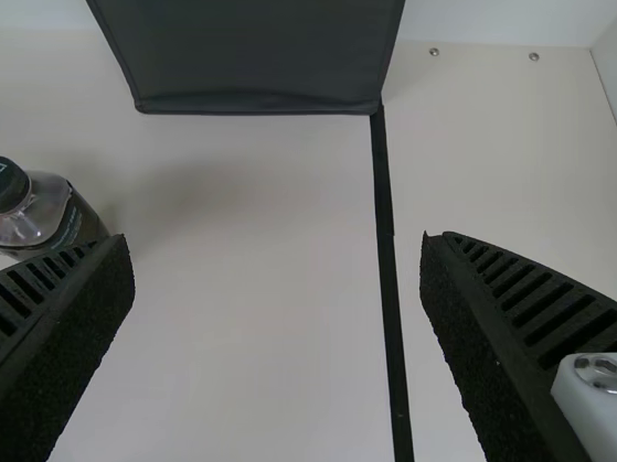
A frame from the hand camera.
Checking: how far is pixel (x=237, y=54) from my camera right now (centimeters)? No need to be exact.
Its depth is about 44 cm.
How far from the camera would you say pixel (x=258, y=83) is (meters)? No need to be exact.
I'd say 0.48 m.
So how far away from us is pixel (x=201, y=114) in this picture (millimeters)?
Pixel (x=201, y=114) sits about 521 mm away.
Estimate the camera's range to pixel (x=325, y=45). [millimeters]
About 429 mm from the camera.
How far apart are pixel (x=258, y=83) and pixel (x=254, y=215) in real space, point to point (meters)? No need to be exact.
About 0.15 m, straight-line.
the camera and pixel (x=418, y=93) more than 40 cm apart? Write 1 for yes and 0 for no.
1
